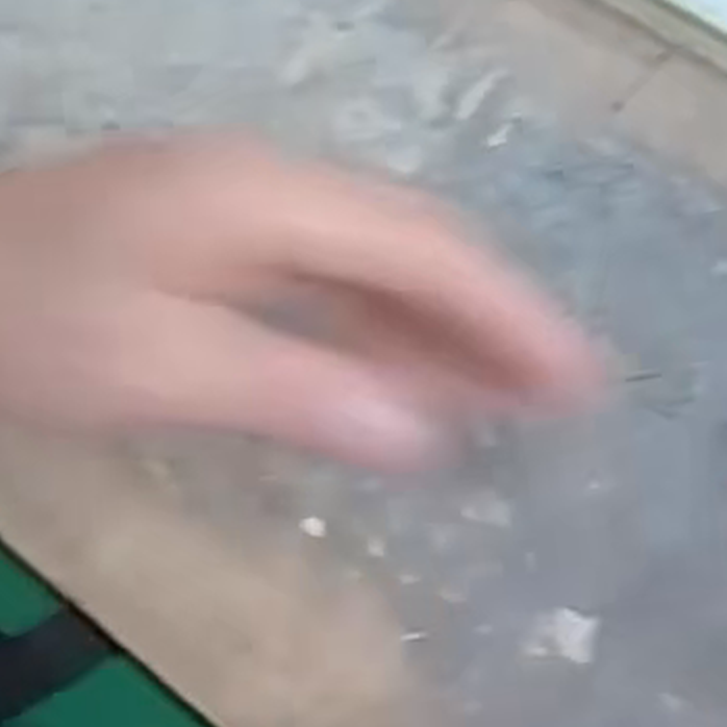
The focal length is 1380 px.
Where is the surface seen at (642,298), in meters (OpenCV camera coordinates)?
(0.087, -0.020, 0.428)

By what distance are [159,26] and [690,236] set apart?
0.630 ft

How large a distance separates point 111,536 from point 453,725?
4.33 inches

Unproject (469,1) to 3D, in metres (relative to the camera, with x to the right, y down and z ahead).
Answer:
(0.036, -0.124, 0.463)

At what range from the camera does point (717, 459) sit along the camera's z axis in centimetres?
41.2

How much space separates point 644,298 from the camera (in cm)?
42.8

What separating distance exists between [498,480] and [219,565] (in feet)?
0.276

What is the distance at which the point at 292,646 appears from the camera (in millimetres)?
392

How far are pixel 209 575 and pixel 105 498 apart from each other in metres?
0.038

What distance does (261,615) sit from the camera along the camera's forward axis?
15.56 inches

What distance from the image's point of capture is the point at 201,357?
270 millimetres

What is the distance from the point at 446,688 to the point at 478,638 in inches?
0.64

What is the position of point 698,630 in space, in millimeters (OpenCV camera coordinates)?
(95, 75, 394)

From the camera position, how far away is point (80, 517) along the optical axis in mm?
405

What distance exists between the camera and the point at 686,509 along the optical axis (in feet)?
1.331

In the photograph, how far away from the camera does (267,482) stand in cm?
40.9

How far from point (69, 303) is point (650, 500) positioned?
20.7 centimetres

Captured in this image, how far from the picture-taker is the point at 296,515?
0.404 m
